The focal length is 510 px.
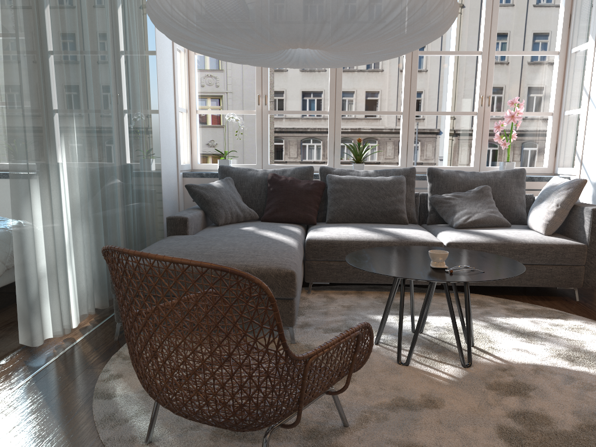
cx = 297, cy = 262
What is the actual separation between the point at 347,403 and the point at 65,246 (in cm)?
159

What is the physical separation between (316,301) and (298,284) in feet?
2.53

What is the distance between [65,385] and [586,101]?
4383 millimetres

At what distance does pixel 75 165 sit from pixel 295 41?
4.27 ft

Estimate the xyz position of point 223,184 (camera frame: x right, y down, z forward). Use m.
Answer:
(-0.61, -0.63, 4.16)

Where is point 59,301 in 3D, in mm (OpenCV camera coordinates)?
(-1165, 193, 2509)

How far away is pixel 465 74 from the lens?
50.5 meters

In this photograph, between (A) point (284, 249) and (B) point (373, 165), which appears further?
(B) point (373, 165)

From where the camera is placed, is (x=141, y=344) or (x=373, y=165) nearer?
(x=141, y=344)

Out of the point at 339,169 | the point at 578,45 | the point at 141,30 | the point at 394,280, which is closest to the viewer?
the point at 394,280

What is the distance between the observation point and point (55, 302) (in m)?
2.47

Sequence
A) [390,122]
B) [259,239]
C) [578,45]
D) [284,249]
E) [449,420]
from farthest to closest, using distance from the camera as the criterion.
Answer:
[390,122] → [578,45] → [259,239] → [284,249] → [449,420]

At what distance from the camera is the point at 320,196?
13.9ft

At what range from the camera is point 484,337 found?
9.17ft

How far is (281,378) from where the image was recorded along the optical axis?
1360 mm

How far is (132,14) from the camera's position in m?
3.41

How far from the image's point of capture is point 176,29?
227 cm

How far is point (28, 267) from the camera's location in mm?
2240

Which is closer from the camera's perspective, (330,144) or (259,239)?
(259,239)

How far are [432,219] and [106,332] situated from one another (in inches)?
106

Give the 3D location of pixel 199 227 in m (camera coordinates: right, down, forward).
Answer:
(-0.73, -0.25, 3.82)

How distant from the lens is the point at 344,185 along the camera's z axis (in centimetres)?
419

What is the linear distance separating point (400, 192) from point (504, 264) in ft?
5.97
